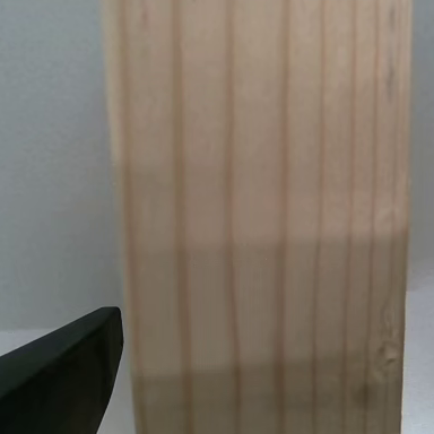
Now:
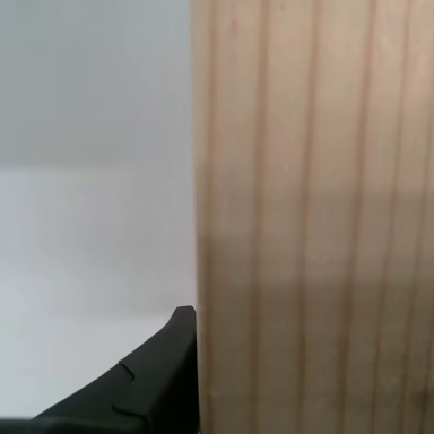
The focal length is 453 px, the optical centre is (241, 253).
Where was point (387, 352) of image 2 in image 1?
moved
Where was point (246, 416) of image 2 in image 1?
moved
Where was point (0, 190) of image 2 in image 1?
out of view
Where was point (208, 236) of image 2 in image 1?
moved
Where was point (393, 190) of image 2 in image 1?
moved
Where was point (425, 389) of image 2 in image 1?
on the gripper
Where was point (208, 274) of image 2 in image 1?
moved
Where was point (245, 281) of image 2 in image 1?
moved
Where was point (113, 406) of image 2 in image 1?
on the gripper
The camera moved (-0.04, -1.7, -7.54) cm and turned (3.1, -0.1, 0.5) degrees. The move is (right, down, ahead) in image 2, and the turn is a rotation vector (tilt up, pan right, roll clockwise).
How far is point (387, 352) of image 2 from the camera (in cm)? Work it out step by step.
In image 1: it moved, so can't triangulate
Depth by eye ≈ 6.3 cm
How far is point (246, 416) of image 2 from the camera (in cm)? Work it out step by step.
In image 1: it moved, so can't triangulate
Depth by eye ≈ 6.5 cm
